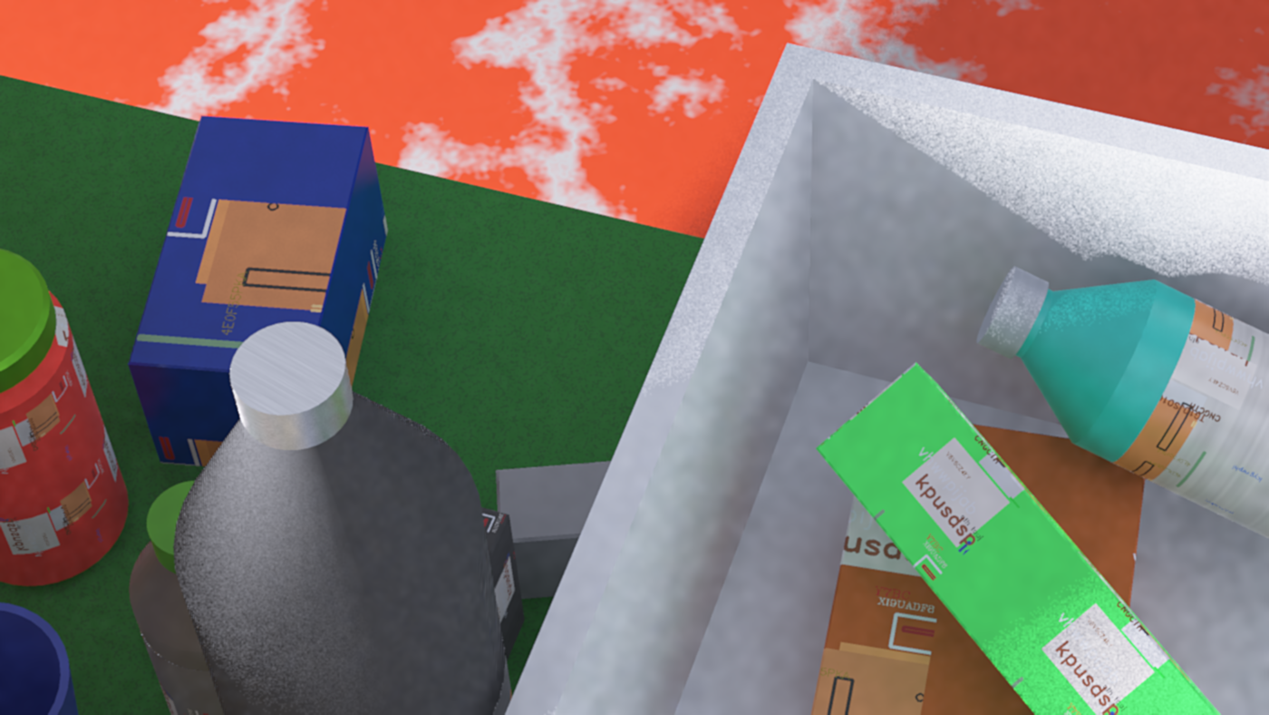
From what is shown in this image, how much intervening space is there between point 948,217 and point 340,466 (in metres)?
0.335

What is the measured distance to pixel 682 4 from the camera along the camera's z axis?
2.115 m

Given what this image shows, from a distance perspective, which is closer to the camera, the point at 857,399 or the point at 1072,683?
the point at 1072,683

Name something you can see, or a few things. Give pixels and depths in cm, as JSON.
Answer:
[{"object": "bottle", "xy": [1148, 384], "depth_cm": 89.8}]

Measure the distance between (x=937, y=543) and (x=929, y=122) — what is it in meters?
0.154

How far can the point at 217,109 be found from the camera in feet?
6.788

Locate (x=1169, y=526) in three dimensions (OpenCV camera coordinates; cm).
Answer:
(20.4, 6.5, 100.9)

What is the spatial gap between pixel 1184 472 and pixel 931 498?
0.098m

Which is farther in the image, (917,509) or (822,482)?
(822,482)

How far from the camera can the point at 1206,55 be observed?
205.9 centimetres

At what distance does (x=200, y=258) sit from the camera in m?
1.024

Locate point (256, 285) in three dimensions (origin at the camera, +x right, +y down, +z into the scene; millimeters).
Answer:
(-145, -28, 1015)

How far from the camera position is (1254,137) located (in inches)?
79.03

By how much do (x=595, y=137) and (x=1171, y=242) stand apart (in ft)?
3.712

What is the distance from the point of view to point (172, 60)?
210.2 cm

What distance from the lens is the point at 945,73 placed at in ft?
6.755

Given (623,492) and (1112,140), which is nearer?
(623,492)

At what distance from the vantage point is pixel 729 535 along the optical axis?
988 mm
